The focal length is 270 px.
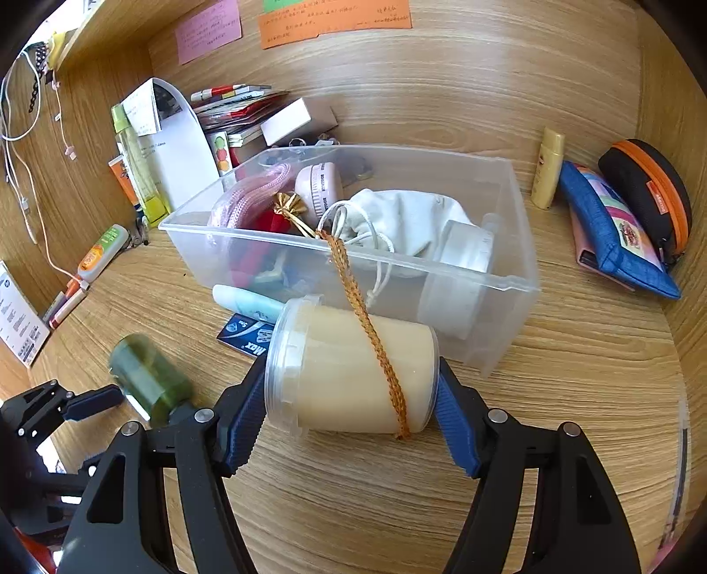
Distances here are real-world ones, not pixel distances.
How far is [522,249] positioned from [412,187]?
0.158 m

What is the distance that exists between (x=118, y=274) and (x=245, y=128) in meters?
0.263

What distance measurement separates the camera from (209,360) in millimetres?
174

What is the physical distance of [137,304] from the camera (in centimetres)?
22.7

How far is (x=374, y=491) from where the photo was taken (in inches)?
4.28

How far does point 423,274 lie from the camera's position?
11.0 centimetres

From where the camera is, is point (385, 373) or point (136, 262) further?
point (136, 262)

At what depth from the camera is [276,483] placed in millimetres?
115

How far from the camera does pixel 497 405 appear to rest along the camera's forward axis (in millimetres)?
131

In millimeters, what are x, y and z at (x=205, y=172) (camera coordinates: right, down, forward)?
(-191, -159, 299)

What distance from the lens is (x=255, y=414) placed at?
87 millimetres

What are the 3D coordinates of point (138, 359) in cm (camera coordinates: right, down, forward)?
(-12.9, 4.1, 12.6)

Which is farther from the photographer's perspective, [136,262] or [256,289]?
[136,262]

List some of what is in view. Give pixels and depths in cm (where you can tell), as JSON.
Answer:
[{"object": "lidded cream jar", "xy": [354, 371], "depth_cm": 9.6}, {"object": "orange braided cord", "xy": [367, 327]}, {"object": "blue pouch", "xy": [614, 230]}, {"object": "black-and-orange case", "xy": [645, 190]}]

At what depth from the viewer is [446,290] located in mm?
110

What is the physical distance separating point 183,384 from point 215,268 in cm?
9.2

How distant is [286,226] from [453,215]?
0.419 feet

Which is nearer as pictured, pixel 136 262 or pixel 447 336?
pixel 447 336
